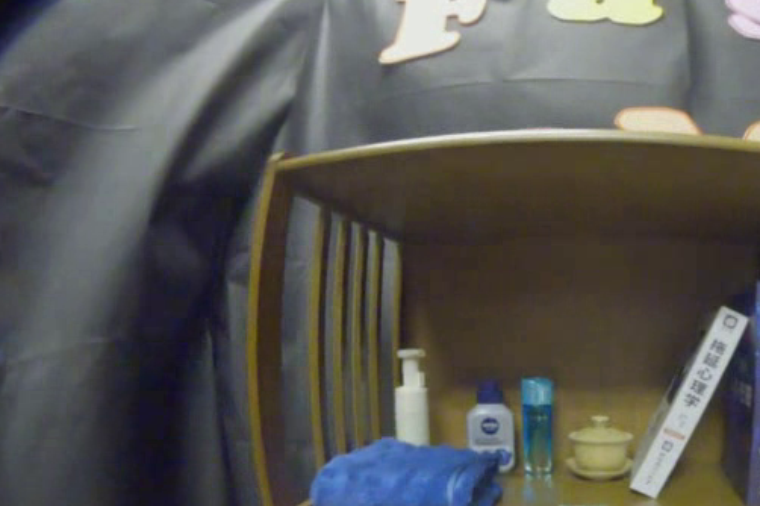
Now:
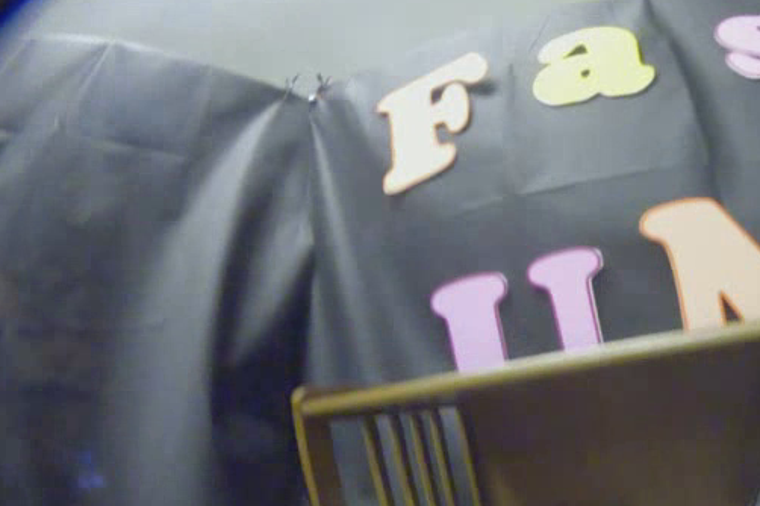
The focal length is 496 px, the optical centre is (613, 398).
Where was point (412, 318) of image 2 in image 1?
hidden
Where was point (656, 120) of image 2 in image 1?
[651, 48]
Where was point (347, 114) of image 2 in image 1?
[364, 0]
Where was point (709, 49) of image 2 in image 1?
[717, 7]
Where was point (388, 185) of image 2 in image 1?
[384, 57]
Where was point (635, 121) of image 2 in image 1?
[632, 45]
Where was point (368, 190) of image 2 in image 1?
[362, 61]
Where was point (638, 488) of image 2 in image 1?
[562, 358]
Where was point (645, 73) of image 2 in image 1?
[654, 12]
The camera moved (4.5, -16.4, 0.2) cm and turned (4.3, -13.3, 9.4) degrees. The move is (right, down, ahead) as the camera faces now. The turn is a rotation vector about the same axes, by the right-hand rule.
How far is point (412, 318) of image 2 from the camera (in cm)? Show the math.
Match in image 1: hidden, so can't triangulate
Estimated depth ~ 80.8 cm
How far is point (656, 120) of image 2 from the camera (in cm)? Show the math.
Match in image 1: (651, 48)
Lens distortion: too large to triangulate
Estimated depth ~ 75.2 cm
